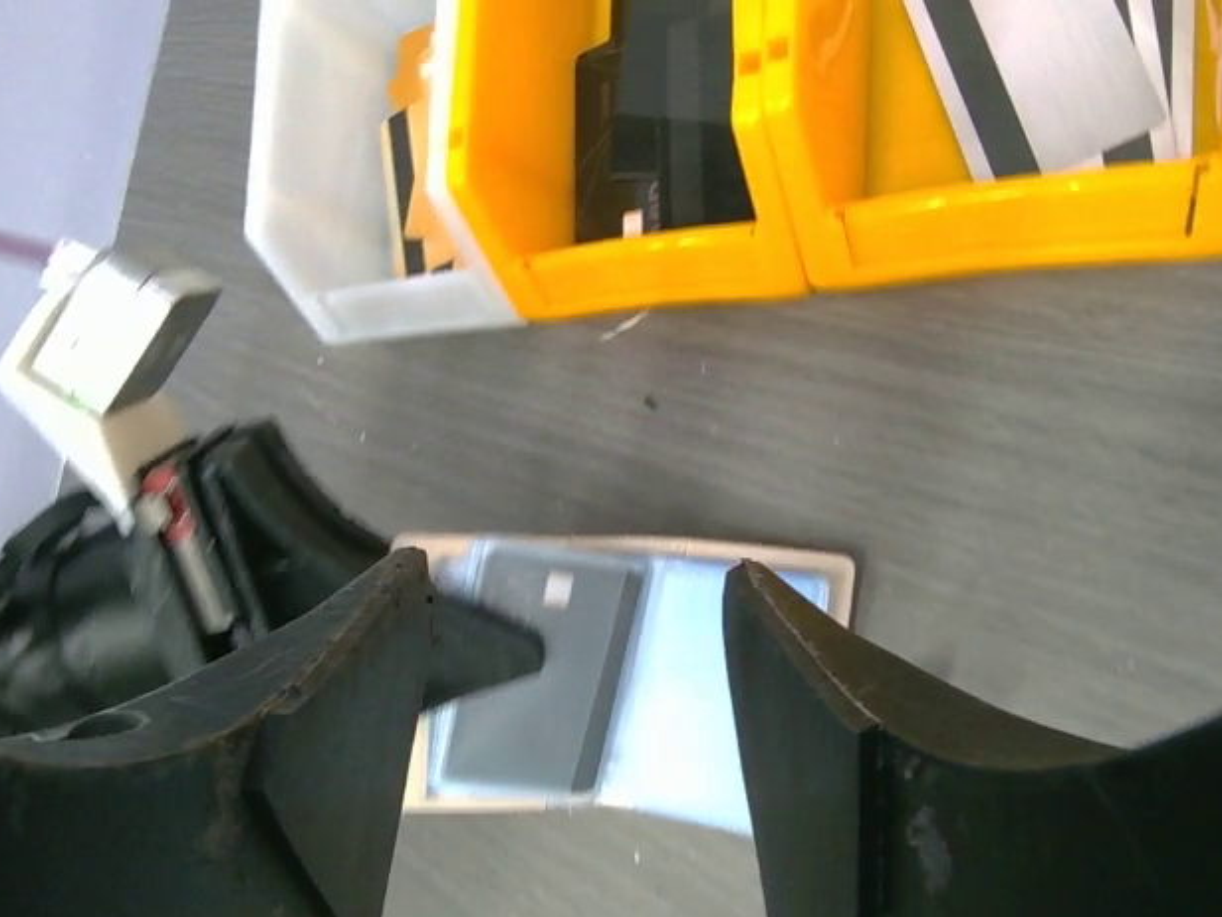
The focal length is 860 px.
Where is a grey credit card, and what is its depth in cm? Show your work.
Position in the image: (532, 729)
Edges: (520, 786), (566, 550)
Size in pixels = sqrt((566 - 520)**2 + (786 - 550)**2) = 240 px
Physical size ~ 8.6 cm
Distance = focal length * physical size / size in pixels = 860 * 8.6 / 240 = 30.8 cm
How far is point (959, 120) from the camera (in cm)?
28.8
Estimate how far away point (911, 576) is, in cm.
29.0
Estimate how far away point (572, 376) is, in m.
0.371
